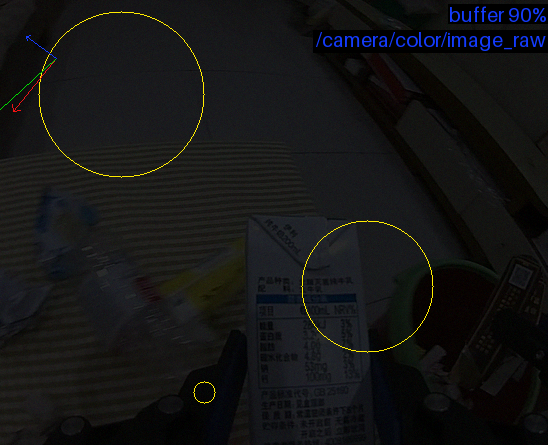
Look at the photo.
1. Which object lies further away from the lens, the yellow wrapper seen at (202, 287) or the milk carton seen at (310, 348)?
yellow wrapper
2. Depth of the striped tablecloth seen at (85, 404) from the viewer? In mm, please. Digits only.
216
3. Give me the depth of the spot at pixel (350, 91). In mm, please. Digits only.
1666
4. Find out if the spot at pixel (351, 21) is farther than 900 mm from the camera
yes
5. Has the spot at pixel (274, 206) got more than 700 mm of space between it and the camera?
no
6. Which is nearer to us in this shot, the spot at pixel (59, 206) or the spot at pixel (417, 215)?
spot at pixel (59, 206)
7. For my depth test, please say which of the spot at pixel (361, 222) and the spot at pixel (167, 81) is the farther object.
spot at pixel (167, 81)
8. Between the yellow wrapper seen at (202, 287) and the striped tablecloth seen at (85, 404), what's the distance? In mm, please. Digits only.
144
